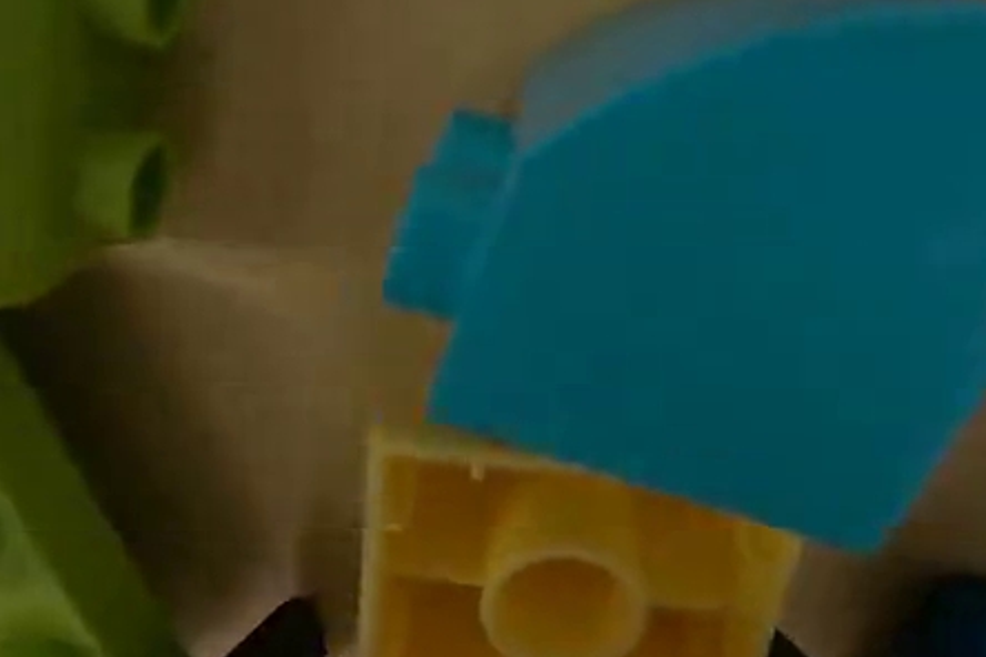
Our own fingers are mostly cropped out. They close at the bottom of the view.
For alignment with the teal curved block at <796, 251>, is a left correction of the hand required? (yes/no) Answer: No
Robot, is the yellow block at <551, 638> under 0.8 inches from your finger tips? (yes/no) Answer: No
